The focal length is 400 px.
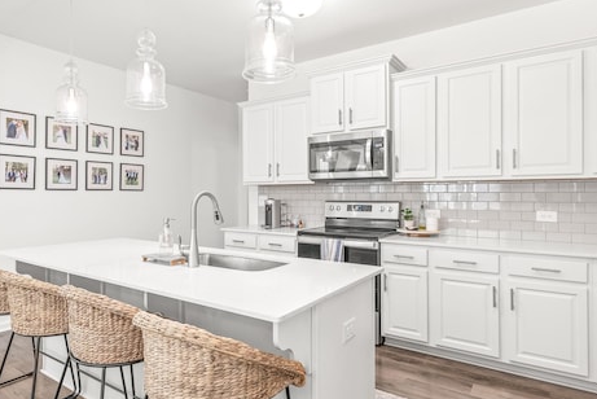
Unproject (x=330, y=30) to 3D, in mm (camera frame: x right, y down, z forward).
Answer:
(278, -1530, 3711)

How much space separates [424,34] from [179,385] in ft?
12.1

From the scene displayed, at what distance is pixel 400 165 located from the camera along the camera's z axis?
3.68m

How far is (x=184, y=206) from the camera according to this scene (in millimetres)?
5490

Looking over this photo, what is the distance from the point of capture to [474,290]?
3.07m

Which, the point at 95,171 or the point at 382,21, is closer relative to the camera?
the point at 382,21

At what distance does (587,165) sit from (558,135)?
267mm

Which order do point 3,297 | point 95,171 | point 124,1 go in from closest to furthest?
point 3,297 < point 124,1 < point 95,171

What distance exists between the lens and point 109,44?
152 inches

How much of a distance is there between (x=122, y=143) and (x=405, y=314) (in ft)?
11.7

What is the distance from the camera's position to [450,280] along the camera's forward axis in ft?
10.4

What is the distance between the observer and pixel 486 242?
3183mm

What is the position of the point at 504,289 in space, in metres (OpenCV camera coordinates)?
(1.41, 0.63, 2.98)

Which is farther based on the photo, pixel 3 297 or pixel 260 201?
pixel 260 201

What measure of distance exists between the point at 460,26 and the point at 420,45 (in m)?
0.35

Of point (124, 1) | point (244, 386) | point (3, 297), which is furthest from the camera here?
point (124, 1)

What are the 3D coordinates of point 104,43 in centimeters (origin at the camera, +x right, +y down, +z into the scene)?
(-194, -155, 382)

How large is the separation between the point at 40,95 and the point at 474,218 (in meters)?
4.25

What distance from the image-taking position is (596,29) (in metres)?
3.27

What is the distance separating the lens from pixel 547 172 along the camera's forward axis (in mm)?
3105

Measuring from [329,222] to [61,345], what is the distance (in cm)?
268

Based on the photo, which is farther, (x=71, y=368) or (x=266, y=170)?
(x=266, y=170)

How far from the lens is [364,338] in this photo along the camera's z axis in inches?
79.2
